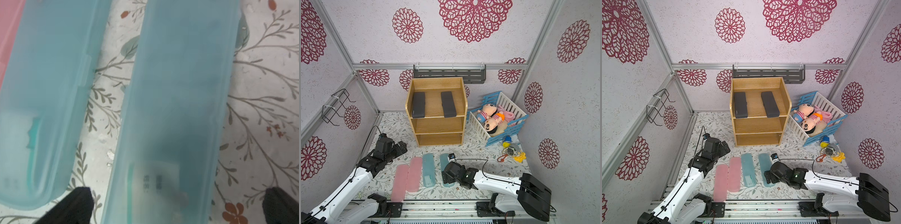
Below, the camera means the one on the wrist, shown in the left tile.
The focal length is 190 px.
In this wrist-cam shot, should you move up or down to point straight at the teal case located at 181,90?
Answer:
Up
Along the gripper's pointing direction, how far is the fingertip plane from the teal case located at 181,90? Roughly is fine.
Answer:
76 mm
